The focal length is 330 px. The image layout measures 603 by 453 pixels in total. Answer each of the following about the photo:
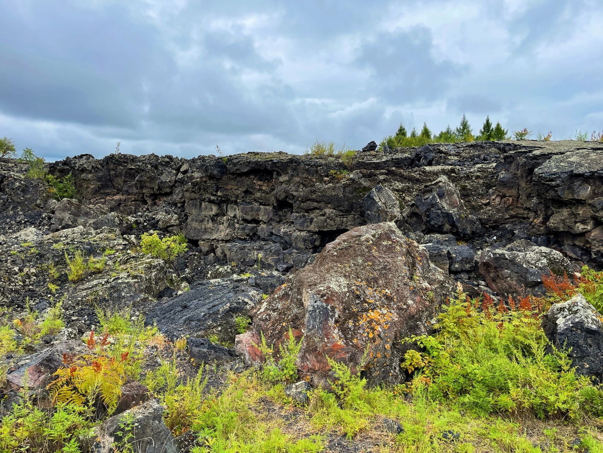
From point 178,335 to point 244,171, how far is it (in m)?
9.83

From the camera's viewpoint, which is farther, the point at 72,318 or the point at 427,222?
the point at 427,222

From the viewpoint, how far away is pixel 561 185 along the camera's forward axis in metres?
9.52

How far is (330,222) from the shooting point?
44.8 ft

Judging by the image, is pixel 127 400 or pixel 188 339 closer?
pixel 127 400

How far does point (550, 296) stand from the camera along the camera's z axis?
6.74 metres

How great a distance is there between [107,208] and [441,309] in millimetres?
17974

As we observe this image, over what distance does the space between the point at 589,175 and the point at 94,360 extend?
12089 millimetres

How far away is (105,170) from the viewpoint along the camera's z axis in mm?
18516

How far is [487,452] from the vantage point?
3.38m

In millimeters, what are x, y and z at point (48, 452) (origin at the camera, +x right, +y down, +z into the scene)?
(-2275, 2027, 2984)

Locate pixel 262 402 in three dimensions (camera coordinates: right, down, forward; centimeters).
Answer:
(-50, 230, 432)

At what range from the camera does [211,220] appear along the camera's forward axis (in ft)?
52.8

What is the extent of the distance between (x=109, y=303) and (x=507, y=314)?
10.3m

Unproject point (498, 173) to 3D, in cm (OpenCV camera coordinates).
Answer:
(712, -189, 1196)

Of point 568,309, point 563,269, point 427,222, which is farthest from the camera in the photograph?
point 427,222

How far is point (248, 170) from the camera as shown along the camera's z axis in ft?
50.7

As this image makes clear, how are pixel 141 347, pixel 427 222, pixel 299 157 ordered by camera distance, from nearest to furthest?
pixel 141 347 → pixel 427 222 → pixel 299 157

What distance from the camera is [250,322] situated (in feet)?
24.4

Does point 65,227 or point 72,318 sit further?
point 65,227

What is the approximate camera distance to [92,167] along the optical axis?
60.6 feet

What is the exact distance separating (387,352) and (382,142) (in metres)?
13.6

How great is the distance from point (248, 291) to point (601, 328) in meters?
6.99
